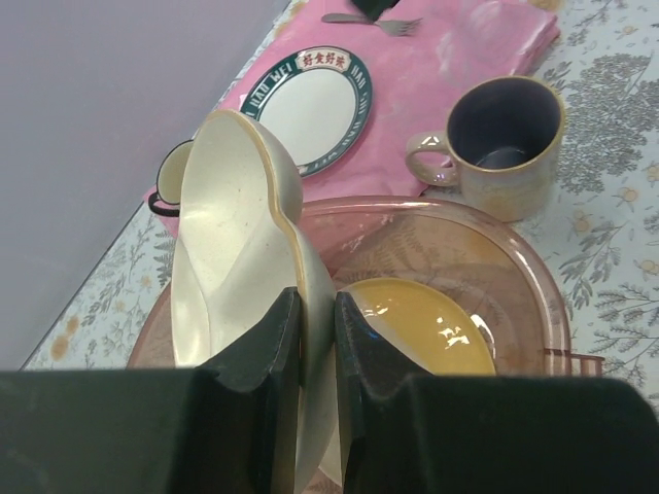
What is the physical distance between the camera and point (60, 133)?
533 millimetres

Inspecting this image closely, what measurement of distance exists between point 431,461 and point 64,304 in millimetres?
784

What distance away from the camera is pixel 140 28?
0.53m

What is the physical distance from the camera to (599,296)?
0.35 metres

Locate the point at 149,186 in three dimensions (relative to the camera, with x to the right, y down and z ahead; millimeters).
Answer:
(-283, -106, 664)

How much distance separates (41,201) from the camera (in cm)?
56.3

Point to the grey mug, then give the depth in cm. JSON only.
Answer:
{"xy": [505, 144], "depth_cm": 39.3}

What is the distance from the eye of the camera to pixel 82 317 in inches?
24.80

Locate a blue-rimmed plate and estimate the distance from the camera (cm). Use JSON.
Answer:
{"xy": [310, 103], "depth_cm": 54.1}

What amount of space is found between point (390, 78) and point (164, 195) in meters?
0.32

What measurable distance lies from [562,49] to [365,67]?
21.7cm

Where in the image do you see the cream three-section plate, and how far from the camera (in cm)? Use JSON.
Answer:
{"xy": [232, 237], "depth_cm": 21.4}

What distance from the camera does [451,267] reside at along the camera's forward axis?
411mm

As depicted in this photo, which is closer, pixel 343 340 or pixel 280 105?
pixel 343 340

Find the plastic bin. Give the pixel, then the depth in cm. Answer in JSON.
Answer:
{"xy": [535, 279], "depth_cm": 23.3}

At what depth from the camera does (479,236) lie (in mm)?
256

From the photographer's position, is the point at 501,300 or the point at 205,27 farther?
the point at 205,27

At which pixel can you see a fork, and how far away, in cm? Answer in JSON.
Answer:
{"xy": [397, 28], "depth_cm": 52.0}

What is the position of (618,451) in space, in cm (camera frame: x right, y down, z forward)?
(2.2, 1.5, 3.0)

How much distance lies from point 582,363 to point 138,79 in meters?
0.61

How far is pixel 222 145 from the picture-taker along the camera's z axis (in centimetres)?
21.0

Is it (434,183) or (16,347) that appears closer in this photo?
(434,183)
